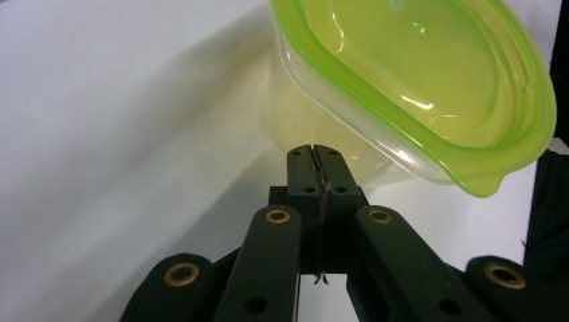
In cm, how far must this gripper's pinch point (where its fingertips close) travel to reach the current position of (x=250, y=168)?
2.5

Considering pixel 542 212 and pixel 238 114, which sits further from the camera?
pixel 542 212

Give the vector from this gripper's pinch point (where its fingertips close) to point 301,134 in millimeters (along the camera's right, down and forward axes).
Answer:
(-2, -19, 12)

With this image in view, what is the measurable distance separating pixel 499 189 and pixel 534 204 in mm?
125

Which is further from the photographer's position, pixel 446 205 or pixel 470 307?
pixel 446 205

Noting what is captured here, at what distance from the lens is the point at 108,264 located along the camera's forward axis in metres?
0.091

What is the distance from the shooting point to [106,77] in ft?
0.383

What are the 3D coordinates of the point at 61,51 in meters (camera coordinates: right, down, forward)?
(-0.089, -0.044, 0.115)

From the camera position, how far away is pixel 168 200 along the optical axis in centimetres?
10.5

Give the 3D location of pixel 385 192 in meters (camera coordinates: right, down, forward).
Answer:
(0.045, 0.014, 0.130)

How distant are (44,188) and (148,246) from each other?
0.125ft

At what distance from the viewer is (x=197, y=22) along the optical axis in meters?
0.144

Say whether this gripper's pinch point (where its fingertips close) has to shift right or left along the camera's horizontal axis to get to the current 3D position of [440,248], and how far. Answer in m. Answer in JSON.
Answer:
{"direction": "right", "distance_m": 0.063}

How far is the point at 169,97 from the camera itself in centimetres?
12.2

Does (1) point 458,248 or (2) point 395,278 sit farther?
(1) point 458,248

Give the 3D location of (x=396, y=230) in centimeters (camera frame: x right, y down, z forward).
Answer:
(2.6, 1.6, 6.7)

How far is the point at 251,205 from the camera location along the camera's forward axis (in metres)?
0.114

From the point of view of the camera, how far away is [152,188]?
4.13 inches

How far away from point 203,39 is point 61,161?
81 millimetres

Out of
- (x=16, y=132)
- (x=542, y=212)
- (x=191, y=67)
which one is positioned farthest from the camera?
(x=542, y=212)

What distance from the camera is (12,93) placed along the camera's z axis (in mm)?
103

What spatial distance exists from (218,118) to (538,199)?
11.06 inches

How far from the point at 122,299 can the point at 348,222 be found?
0.073 meters

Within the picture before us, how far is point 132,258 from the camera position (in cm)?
9.4

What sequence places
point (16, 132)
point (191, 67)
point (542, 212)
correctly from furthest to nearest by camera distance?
1. point (542, 212)
2. point (191, 67)
3. point (16, 132)

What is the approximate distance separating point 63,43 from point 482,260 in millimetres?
157

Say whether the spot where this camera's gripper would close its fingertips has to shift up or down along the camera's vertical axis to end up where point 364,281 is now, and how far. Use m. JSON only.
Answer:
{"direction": "down", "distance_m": 0.022}
